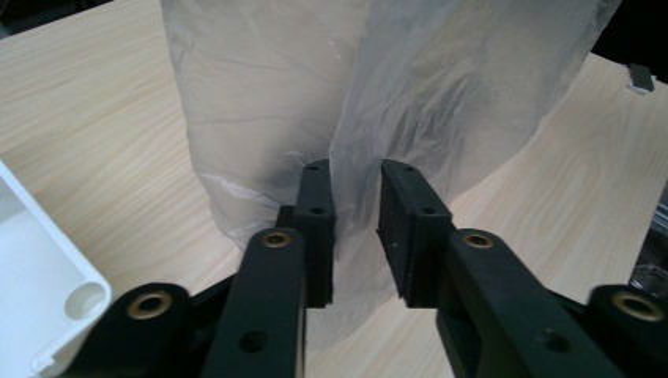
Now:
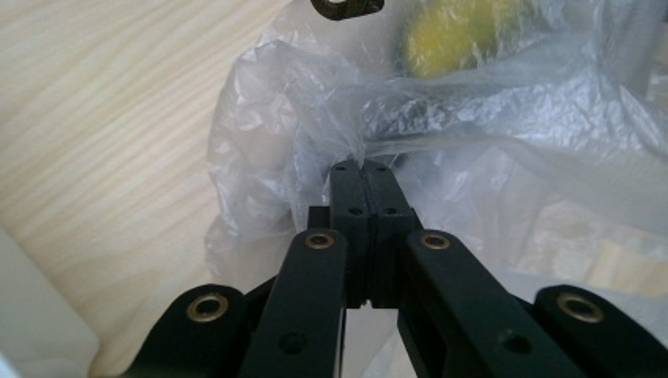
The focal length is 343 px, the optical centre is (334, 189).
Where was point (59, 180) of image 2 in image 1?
[113, 220]
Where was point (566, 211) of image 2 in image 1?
[472, 220]
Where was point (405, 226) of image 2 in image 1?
on the gripper
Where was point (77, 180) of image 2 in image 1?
[125, 219]
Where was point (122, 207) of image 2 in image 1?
[153, 235]
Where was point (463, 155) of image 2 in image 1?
hidden
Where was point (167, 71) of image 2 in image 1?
[185, 147]
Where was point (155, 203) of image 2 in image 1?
[175, 232]
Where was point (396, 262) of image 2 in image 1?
on the gripper
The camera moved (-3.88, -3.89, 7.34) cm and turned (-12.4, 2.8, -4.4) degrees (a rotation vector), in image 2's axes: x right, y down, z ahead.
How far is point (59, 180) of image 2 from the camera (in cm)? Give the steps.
In image 1: (113, 220)
Lens distortion: small
Without the rotation = (113, 220) rotated by (12.4, -2.8, 4.4) degrees = (87, 127)
Shift in y = 127 - 180 = -53 px
Pixels from centre = 127 - 189 = -62 px
Depth = (focal length * move down - pixels from centre * move ahead) / shift = (343 * (-3.89) - (-62) * 7.34) / (-53) = (-1334.27 - (-455.08)) / (-53) = -879.19 / (-53) = 16.6 cm
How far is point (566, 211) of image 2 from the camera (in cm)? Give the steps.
In image 1: (472, 220)
Lens distortion: small
Without the rotation = (472, 220) rotated by (12.4, -2.8, 4.4) degrees = (453, 155)
Shift in x = 453 - 566 = -113 px
Pixels from centre = 453 - 334 = 119 px
Depth = (focal length * move right - pixels from centre * move ahead) / shift = (343 * (-3.88) - 119 * 7.34) / (-113) = (-1330.84 - 873.46) / (-113) = -2204.3 / (-113) = 19.5 cm
